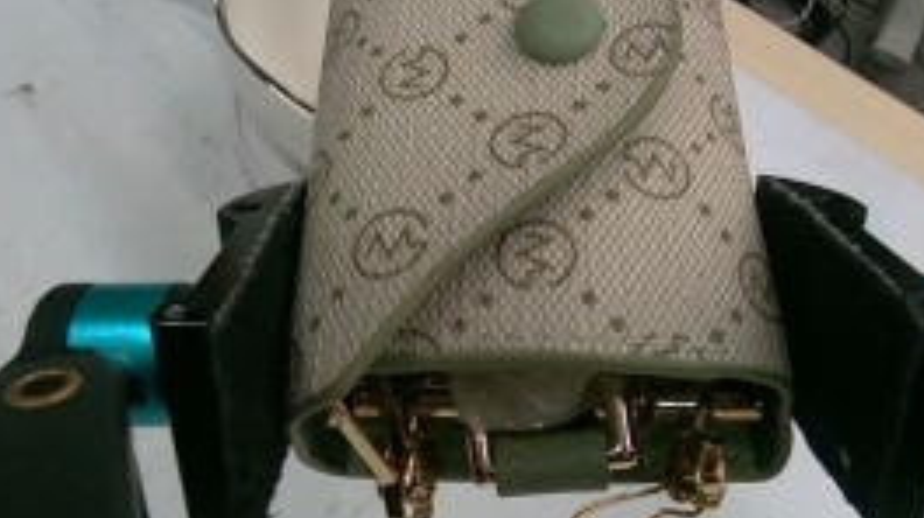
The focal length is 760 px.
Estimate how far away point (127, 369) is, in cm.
8.2
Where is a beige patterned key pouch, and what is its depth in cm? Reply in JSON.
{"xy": [537, 337], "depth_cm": 8.6}
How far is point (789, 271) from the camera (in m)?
0.097
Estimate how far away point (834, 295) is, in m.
0.088
